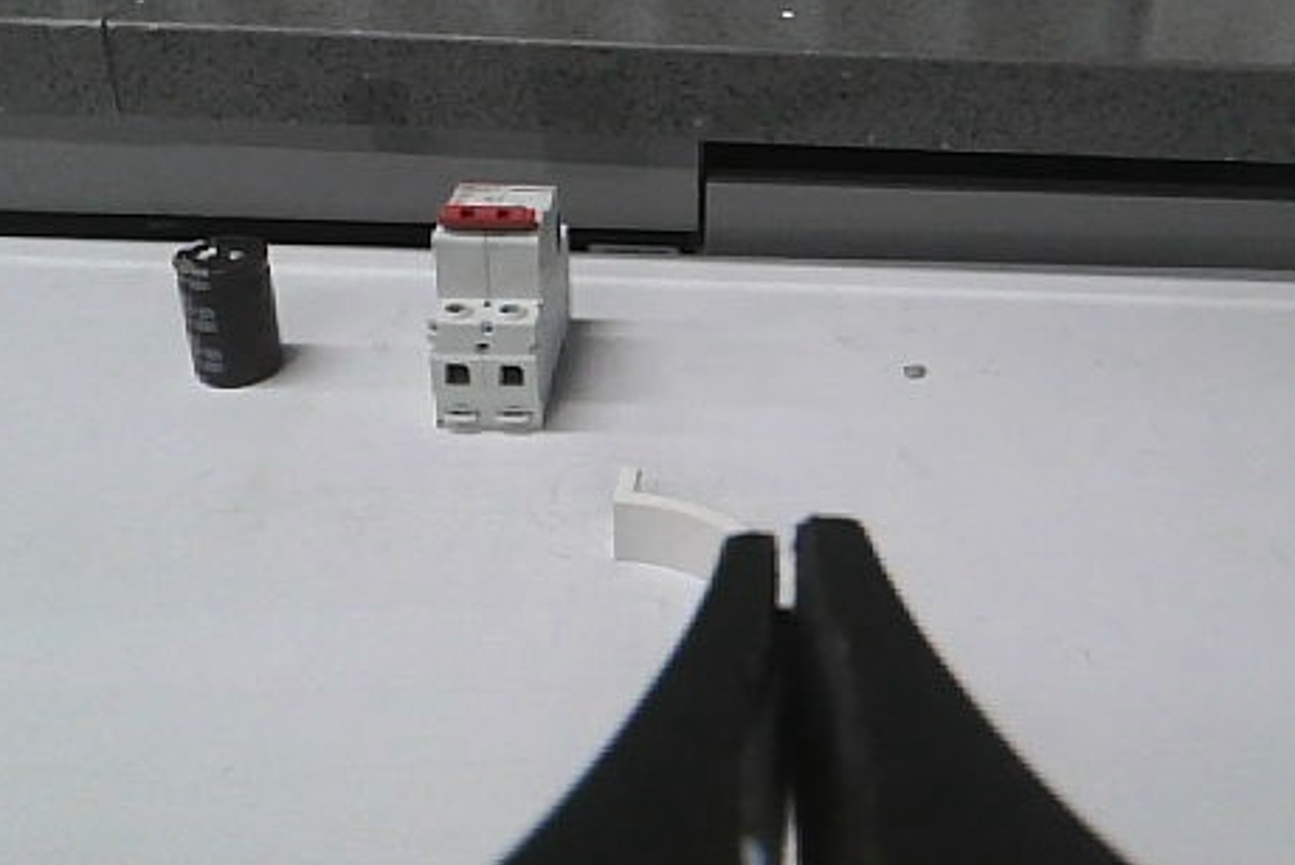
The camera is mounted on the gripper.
Give the depth of the black cylinder at (x=223, y=271) relative to the camera. Measure in mm. A rough figure will do. Digits only.
Answer:
471
Measure the black cylinder at (x=223, y=271) for me, longest side. Measure in mm. A rough figure will do. Digits only.
Answer:
52
